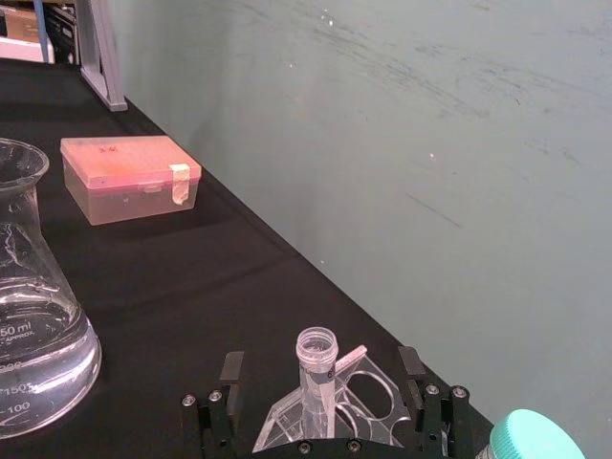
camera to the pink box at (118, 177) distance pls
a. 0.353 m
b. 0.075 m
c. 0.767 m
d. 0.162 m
a. 0.353 m
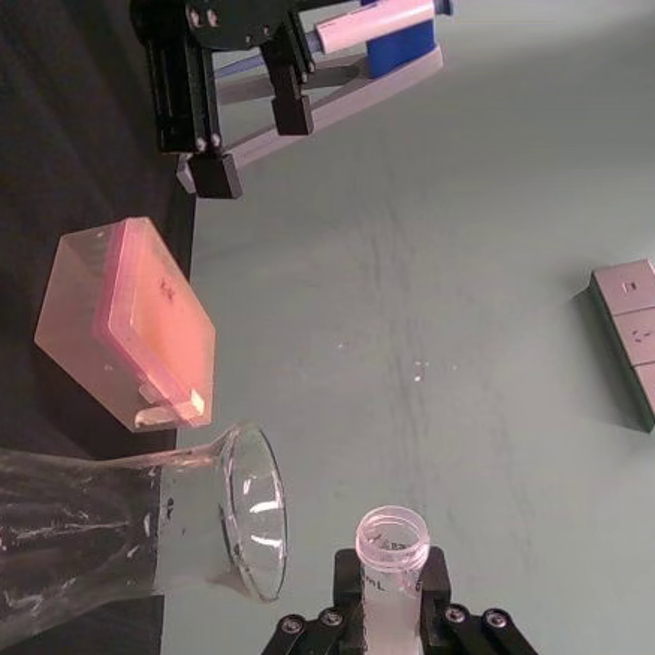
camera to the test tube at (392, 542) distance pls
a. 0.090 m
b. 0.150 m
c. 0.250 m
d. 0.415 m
b. 0.150 m
